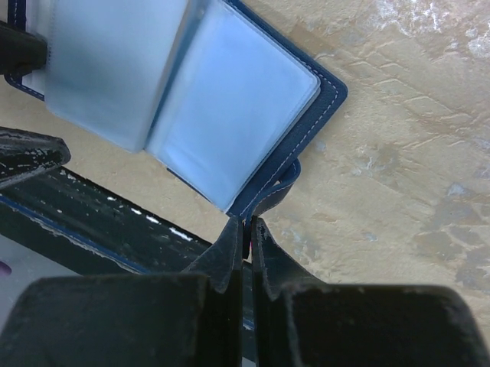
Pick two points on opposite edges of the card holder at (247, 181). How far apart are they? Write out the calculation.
Real size ≈ 9.2 cm
Edges: (184, 180), (286, 39)
Apparent size = sqrt((286 - 184)^2 + (180 - 39)^2) = 174 px
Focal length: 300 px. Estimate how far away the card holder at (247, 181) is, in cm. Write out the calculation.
Distance from the camera = focal length * real size / apparent size = 300 * 9.2 / 174 = 15.9 cm
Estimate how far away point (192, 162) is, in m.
0.168
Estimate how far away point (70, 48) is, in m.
0.149
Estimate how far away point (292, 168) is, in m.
0.158
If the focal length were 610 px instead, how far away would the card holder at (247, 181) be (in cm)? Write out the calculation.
Distance from the camera = focal length * real size / apparent size = 610 * 9.2 / 174 = 32.3 cm
